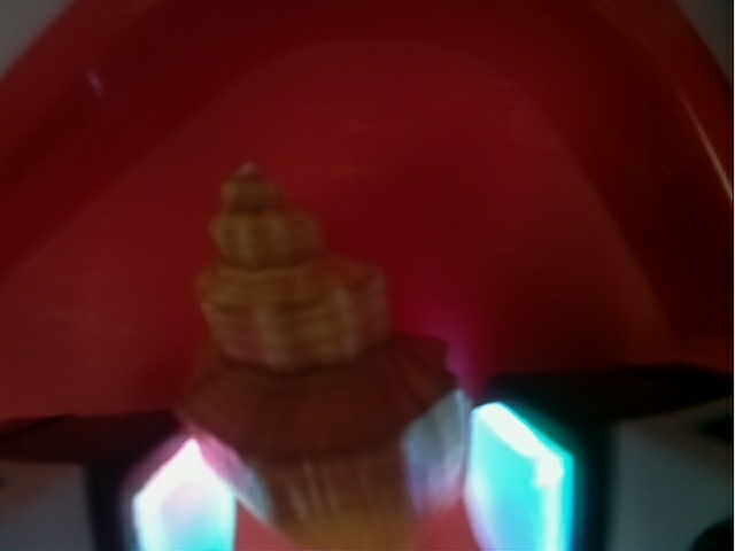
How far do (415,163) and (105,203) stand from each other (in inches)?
2.61

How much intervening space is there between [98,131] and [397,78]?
64 mm

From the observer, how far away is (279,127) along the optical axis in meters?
0.075

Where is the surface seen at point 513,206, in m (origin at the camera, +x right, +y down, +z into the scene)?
(0.033, -0.015, 0.074)

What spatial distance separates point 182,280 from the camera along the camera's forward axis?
0.081 metres

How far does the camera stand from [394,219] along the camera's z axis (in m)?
0.074

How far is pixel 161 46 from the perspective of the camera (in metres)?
0.074

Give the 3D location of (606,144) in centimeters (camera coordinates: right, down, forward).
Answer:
(5.1, -2.7, 7.1)

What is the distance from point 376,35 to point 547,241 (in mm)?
53

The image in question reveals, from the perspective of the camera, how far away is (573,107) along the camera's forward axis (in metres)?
0.071

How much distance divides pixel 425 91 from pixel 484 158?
17 millimetres

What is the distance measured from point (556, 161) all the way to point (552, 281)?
0.024 m

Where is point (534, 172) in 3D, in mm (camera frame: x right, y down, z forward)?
(36, -21, 73)

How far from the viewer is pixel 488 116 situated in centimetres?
7.2

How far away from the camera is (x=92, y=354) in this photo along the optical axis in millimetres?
84

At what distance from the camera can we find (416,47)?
0.234 feet

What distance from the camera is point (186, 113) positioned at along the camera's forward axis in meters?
0.076
